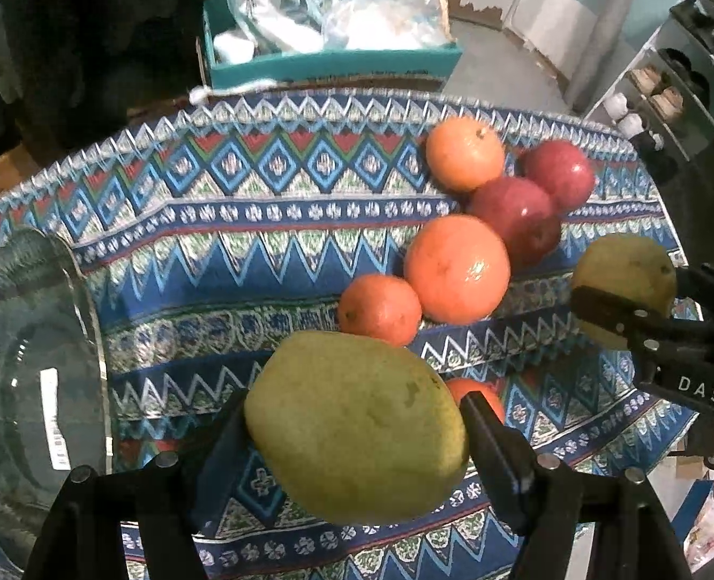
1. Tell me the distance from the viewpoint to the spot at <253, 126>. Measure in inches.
Close to 8.8 in.
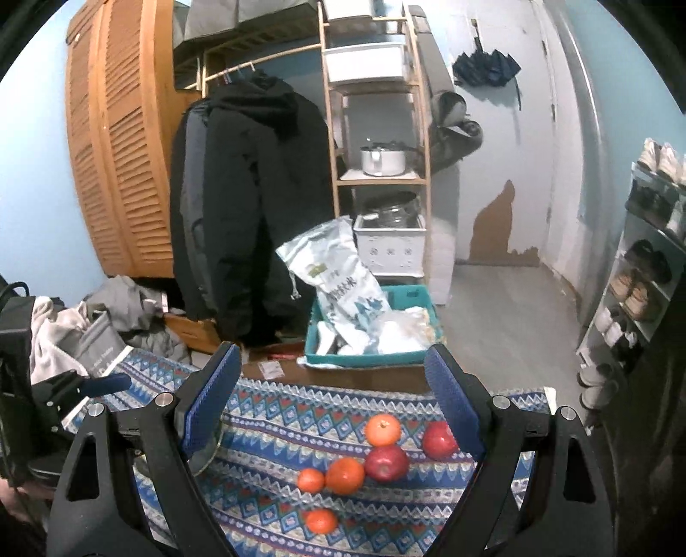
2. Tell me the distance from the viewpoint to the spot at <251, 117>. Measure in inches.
Close to 24.5 in.
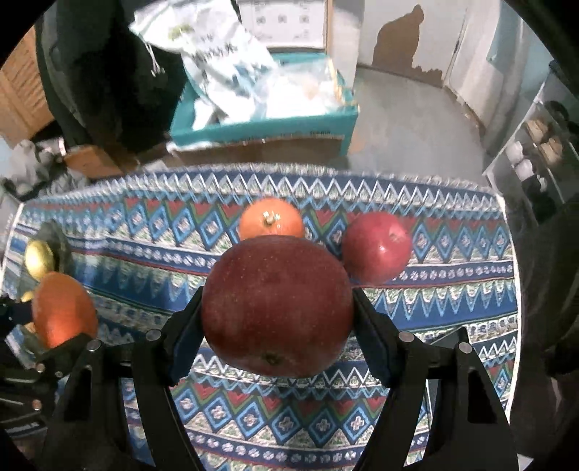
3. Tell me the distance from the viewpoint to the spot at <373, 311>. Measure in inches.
Close to 3.5 in.
